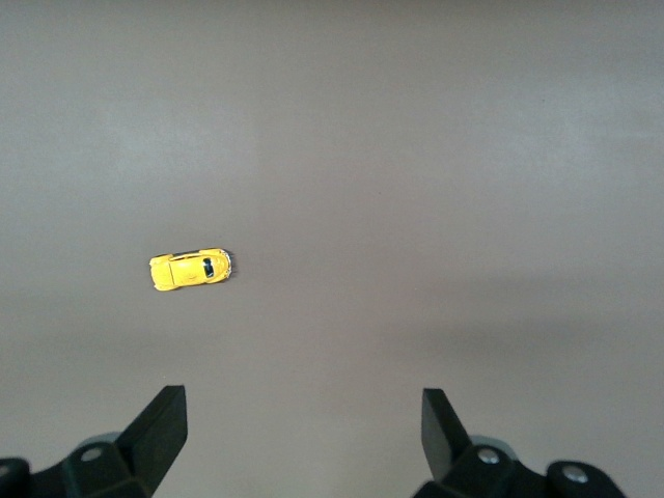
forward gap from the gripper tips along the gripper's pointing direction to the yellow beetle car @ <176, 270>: 37.0 cm.
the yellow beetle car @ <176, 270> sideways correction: Left: 19.4 cm.
